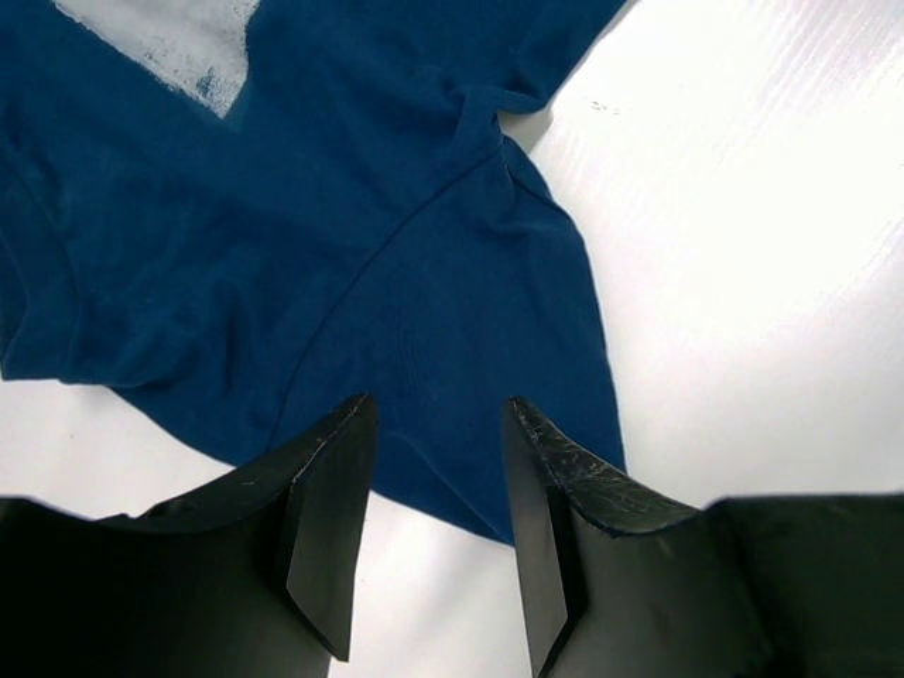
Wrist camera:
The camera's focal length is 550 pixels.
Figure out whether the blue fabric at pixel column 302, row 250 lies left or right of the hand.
left
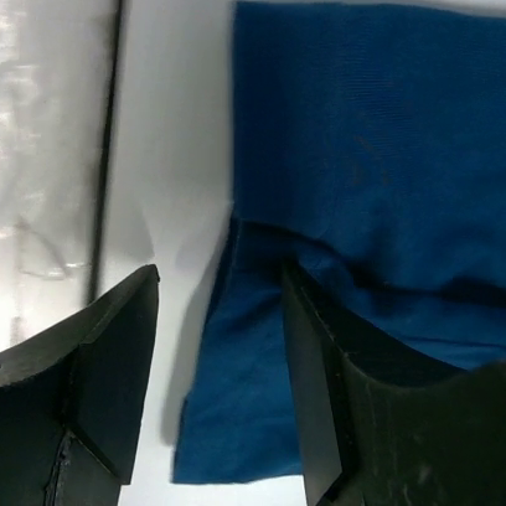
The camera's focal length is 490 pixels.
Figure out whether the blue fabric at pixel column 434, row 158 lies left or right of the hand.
right
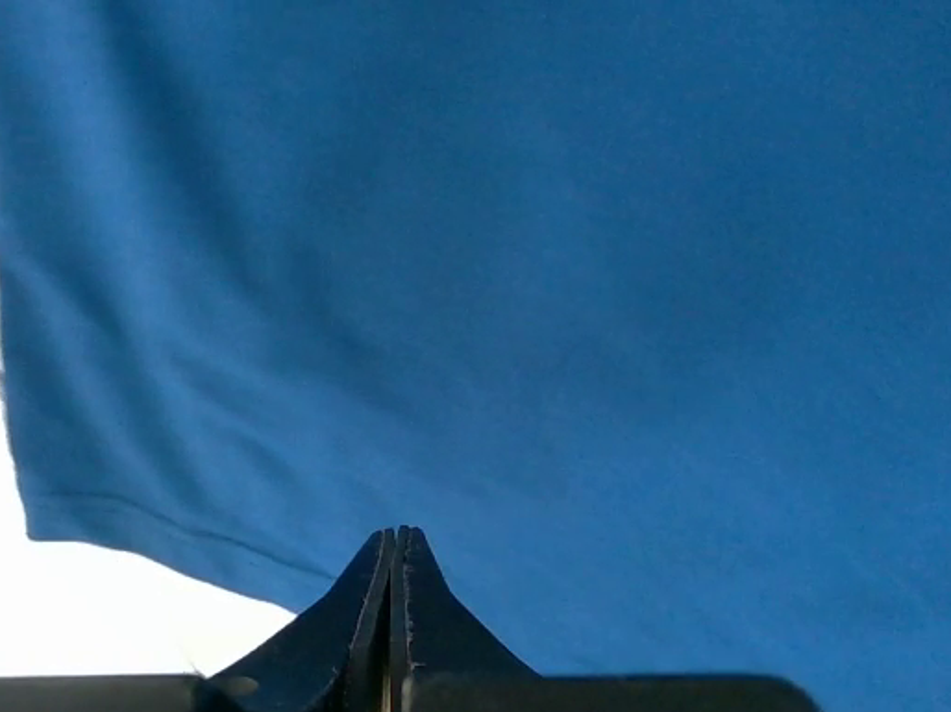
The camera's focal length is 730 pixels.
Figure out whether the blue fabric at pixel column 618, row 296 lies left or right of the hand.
right
